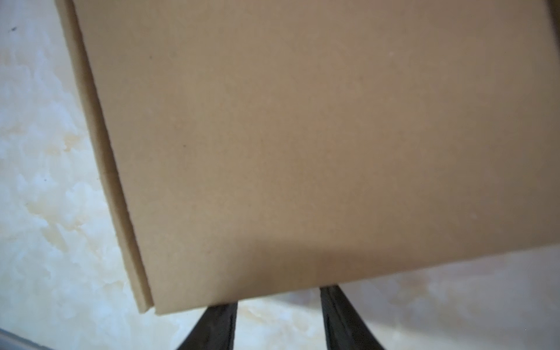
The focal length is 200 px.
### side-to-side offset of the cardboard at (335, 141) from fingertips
2.1 centimetres to the right

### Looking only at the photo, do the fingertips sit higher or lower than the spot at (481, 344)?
higher

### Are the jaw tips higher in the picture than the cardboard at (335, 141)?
no

